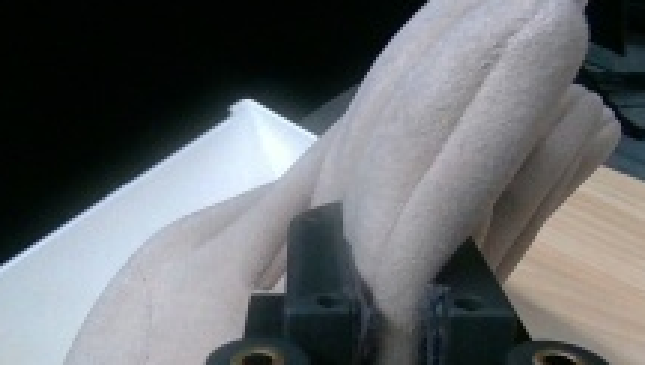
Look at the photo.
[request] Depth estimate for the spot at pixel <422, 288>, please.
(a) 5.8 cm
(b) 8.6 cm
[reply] (b)
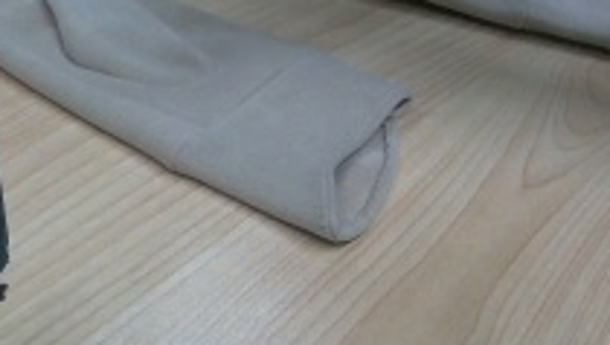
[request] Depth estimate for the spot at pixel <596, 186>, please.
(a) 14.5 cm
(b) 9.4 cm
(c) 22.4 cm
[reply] (c)
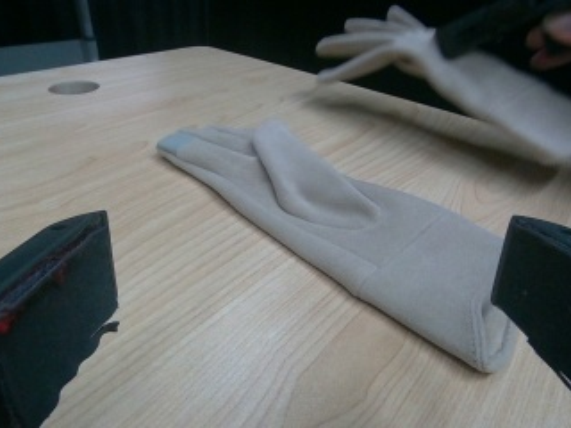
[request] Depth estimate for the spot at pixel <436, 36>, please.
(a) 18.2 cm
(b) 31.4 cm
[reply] (b)
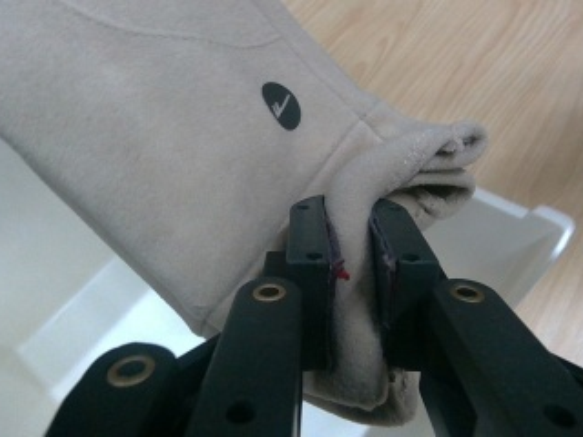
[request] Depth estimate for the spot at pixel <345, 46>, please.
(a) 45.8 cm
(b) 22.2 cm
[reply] (a)
